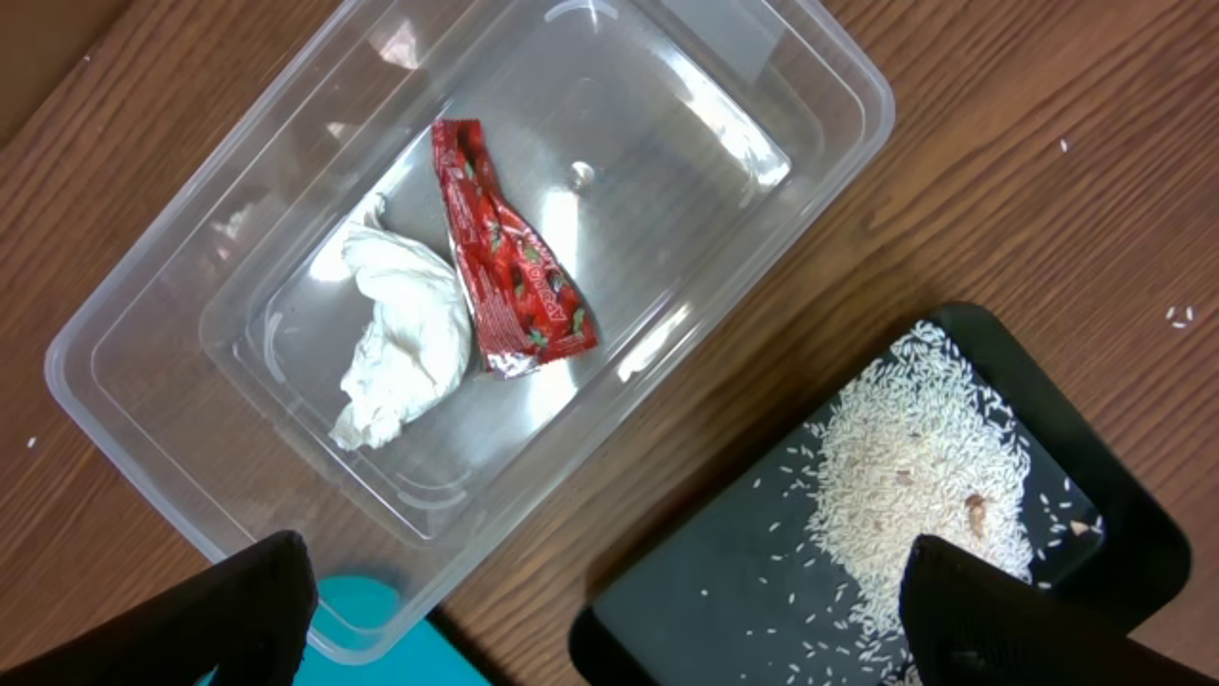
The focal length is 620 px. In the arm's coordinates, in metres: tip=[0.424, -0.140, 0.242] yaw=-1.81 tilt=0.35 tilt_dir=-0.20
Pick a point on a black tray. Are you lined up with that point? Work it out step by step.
Black tray: at (658, 635)
Spot straight below the gripper: (611, 399)
Gap right in the image ≈ 0.027 m
Gap up in the image ≈ -0.154 m
Image right, in the arm's axes = (cos(yaw), sin(yaw)) = (cos(-1.81), sin(-1.81)) = (-0.237, -0.972)
Image up, in the arm's axes = (-sin(yaw), cos(yaw)) = (0.972, -0.237)
Move = gap right × image right + gap up × image up = 0.027 × (-0.237, -0.972) + (-0.154) × (0.972, -0.237) = (-0.156, 0.010) m
Goal = tip + move = (0.424, -0.140) + (-0.156, 0.010) = (0.268, -0.130) m
Distance to move = √((-0.156)² + 0.010²) = 0.156 m
Lined up (within 0.02 m)? 0.156 ≥ 0.02, so no
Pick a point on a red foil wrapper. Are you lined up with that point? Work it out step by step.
Red foil wrapper: at (536, 330)
Spot straight below the gripper: (611, 399)
Gap right in the image ≈ -0.040 m
Gap up in the image ≈ 0.023 m
Image right, in the arm's axes = (cos(yaw), sin(yaw)) = (cos(-1.81), sin(-1.81)) = (-0.237, -0.972)
Image up, in the arm's axes = (-sin(yaw), cos(yaw)) = (0.972, -0.237)
Move = gap right × image right + gap up × image up = -0.040 × (-0.237, -0.972) + 0.023 × (0.972, -0.237) = (0.032, 0.033) m
Goal = tip + move = (0.424, -0.140) + (0.032, 0.033) = (0.456, -0.107) m
Distance to move = √(0.032² + 0.033²) = 0.046 m
Lined up (within 0.02 m)? 0.046 ≥ 0.02, so no
